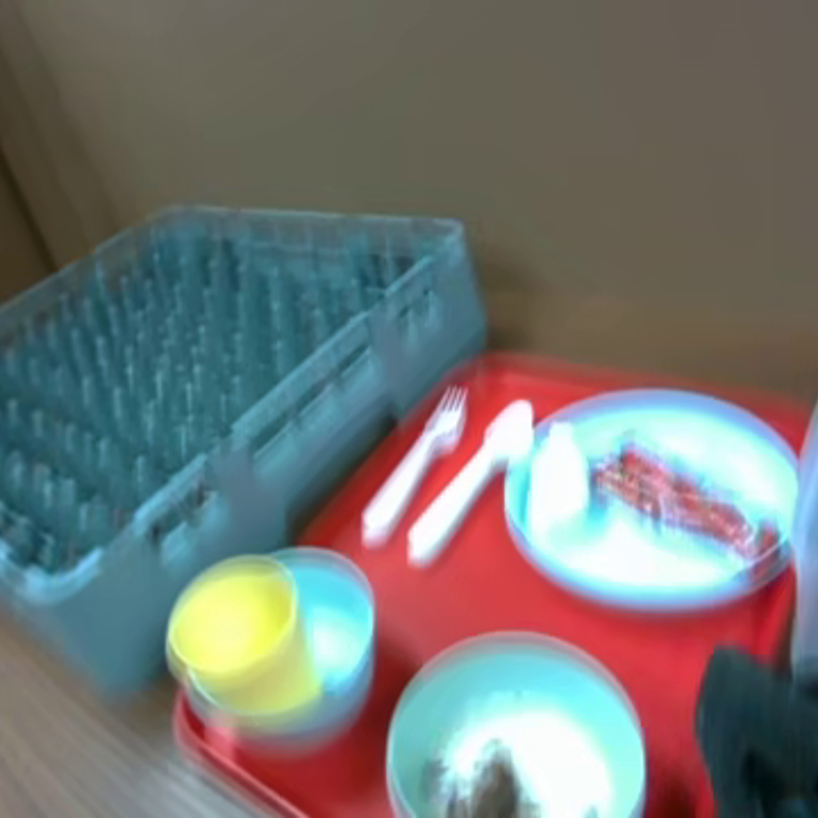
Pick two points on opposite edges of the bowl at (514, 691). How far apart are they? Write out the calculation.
True size ≈ 12.3 cm
Opposite edges: (391, 724), (637, 724)
Size in pixels = 637 - 391 = 246 px
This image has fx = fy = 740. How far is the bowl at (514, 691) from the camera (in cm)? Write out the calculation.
Depth = focal length × true size / size in pixels = 740 × 12.3 / 246 = 37.0 cm
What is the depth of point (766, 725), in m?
0.079
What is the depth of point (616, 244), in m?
0.674
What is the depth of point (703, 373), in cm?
59.1
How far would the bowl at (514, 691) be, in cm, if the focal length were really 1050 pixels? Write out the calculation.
Depth = focal length × true size / size in pixels = 1050 × 12.3 / 246 = 52.5 cm
